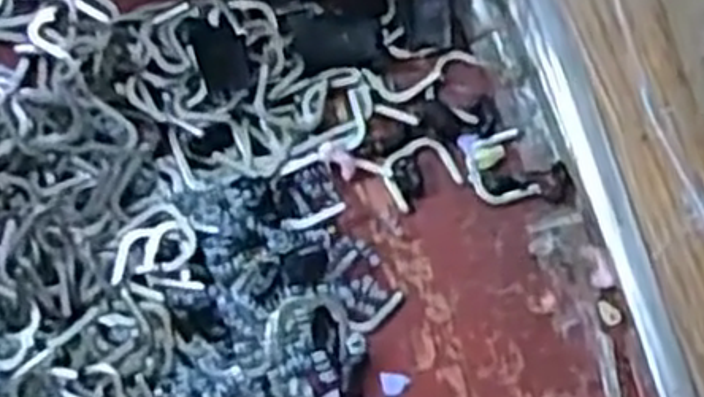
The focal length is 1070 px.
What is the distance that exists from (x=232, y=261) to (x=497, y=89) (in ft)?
0.275

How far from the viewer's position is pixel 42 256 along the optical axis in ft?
0.866

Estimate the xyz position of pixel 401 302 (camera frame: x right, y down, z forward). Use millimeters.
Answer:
(13, 26, 269)

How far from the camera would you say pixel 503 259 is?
10.73 inches

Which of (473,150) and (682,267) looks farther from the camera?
(473,150)

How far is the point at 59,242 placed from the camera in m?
0.265

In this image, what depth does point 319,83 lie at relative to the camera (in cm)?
28.6

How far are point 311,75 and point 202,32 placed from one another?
32 mm

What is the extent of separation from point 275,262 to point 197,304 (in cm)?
2.2

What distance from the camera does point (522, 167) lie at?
28.0 centimetres

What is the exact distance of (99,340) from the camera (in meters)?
0.260

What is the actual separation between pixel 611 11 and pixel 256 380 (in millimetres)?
131

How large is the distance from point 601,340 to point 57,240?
136 mm

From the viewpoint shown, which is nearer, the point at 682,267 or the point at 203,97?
the point at 682,267

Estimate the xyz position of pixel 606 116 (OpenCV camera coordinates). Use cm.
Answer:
(6.4, -2.1, 26.7)

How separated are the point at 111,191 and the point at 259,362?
0.058 meters

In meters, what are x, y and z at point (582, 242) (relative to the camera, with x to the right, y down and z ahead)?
(0.058, 0.011, 0.267)

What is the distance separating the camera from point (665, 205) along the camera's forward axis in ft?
0.847

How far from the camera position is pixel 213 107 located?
278 millimetres

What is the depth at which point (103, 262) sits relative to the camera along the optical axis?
26.5cm
